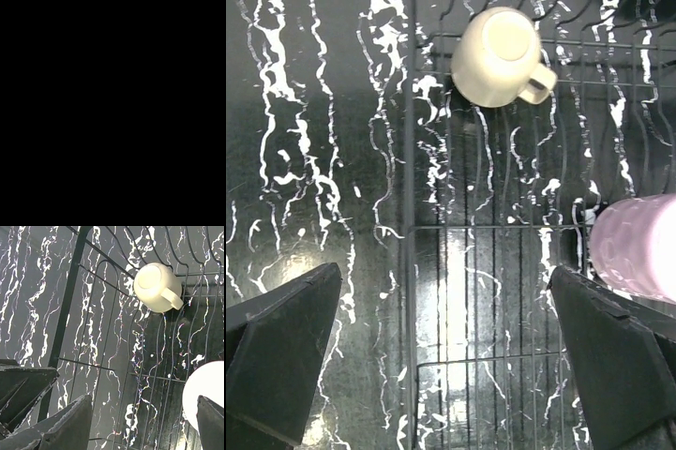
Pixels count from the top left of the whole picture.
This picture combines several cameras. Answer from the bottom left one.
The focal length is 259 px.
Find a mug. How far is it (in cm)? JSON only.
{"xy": [156, 287], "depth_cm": 36.7}
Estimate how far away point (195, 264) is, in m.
0.43
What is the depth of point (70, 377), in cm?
52.2
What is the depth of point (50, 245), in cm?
61.8
